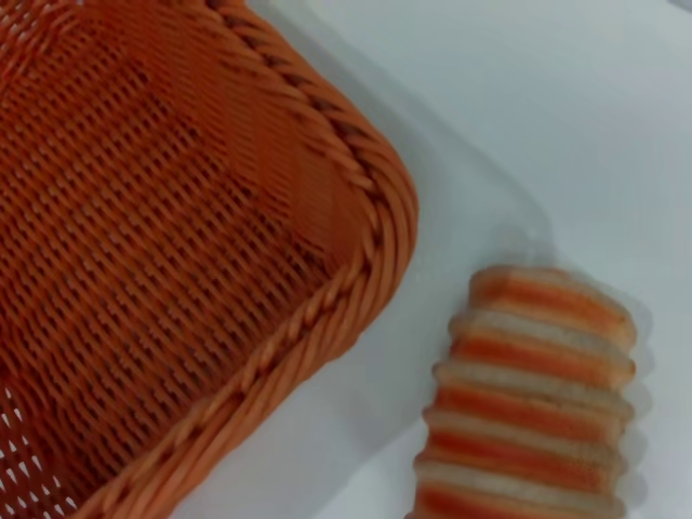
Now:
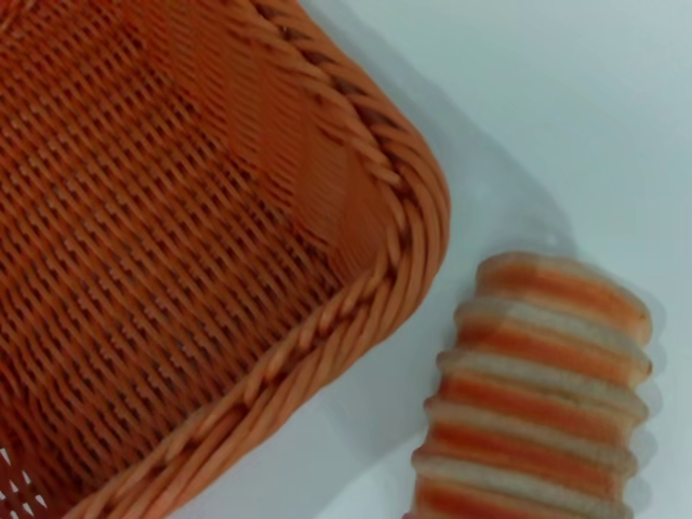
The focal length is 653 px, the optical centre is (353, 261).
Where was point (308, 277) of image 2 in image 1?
[307, 282]
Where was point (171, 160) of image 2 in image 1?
[178, 182]
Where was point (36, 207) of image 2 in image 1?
[56, 232]
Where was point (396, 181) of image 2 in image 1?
[369, 185]
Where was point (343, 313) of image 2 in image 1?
[325, 305]
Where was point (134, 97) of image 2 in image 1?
[142, 126]
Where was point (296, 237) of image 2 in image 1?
[295, 246]
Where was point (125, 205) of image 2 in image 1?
[137, 226]
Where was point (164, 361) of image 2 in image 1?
[179, 367]
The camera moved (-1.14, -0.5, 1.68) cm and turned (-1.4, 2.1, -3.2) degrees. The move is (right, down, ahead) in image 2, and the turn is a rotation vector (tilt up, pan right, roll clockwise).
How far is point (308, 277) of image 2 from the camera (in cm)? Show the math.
Same point in image 1: (307, 282)
Lens distortion: small
Without the rotation = (307, 282) rotated by (1.4, -2.1, 3.2) degrees = (282, 263)
Shift in x = 282 - 308 = -26 px
Pixels from centre = 282 - 353 = -71 px
Depth = (focal length * move right - pixels from centre * move ahead) / shift = (653 * (-1.14) - (-71) * 1.68) / (-26) = (-744.42 - (-119.28)) / (-26) = -625.14 / (-26) = 24.0 cm
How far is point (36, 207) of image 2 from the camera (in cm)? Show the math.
Same point in image 1: (56, 232)
Lens distortion: small
Without the rotation = (56, 232) rotated by (1.4, -2.1, 3.2) degrees = (29, 198)
Shift in y = 198 - 207 = -9 px, too small to triangulate
Estimated depth ≈ 28.6 cm
